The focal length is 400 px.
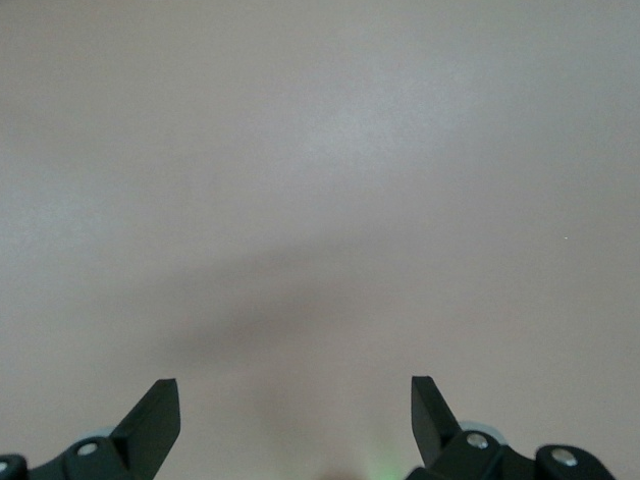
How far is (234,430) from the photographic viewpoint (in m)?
0.688

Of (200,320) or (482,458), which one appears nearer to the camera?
(482,458)

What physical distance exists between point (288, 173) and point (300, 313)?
0.231 m

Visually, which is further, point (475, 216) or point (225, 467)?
point (225, 467)

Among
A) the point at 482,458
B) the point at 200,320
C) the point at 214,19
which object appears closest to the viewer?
the point at 482,458

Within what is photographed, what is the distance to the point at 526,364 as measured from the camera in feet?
2.170

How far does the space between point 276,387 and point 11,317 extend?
1.521 ft

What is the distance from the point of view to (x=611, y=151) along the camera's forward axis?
2.005 ft

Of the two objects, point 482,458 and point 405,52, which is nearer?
point 482,458

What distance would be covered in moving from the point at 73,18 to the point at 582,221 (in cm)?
85.6

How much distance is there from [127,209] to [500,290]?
2.048ft

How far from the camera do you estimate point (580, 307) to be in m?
0.646

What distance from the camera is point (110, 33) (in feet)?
1.974

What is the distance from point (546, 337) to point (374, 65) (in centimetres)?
52.6

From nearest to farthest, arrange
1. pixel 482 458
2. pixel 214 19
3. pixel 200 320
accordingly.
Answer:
pixel 482 458 → pixel 214 19 → pixel 200 320

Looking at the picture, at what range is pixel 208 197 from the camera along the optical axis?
637mm

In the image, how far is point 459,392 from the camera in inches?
26.43

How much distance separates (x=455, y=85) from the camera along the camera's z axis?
60.3 cm

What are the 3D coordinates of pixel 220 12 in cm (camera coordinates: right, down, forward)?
(-15.1, -34.5, 59.5)

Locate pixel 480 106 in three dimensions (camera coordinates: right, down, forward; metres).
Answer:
(0.248, -0.207, 0.607)

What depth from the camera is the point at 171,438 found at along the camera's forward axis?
0.483ft

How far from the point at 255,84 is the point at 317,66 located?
9.9 centimetres

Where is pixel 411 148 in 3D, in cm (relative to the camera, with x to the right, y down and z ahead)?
(14.3, -14.4, 62.0)
